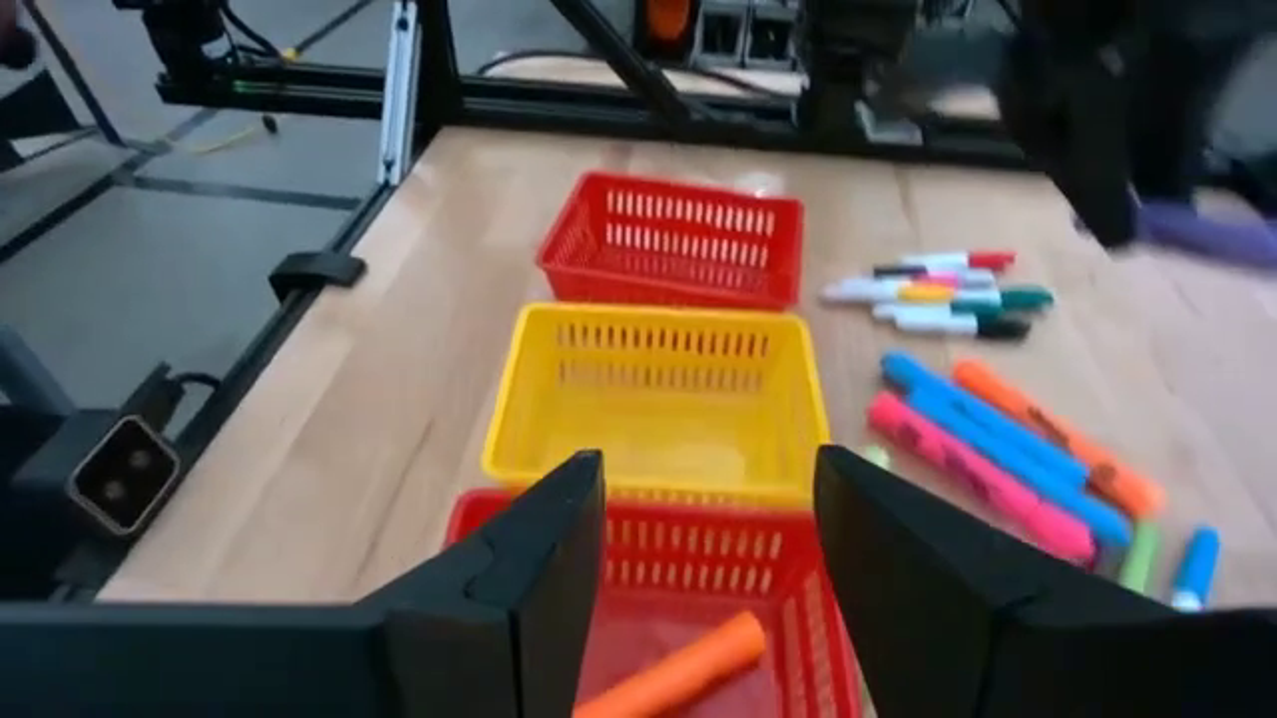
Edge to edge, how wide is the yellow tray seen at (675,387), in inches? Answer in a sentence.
The estimated width of the yellow tray seen at (675,387) is 5.9 in.
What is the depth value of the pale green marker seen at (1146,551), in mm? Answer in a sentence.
Seen from the camera, the pale green marker seen at (1146,551) lies at a depth of 302 mm.
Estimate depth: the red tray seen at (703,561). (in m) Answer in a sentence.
From where the picture was taken, the red tray seen at (703,561) is about 0.279 m away.
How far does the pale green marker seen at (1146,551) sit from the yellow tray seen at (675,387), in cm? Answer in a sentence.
The vector from the yellow tray seen at (675,387) to the pale green marker seen at (1146,551) has a length of 24.2 cm.
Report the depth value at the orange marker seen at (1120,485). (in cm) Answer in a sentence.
The distance from the camera to the orange marker seen at (1120,485) is 32.9 cm.
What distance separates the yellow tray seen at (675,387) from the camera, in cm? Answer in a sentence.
From the lens, the yellow tray seen at (675,387) is about 37.3 cm away.
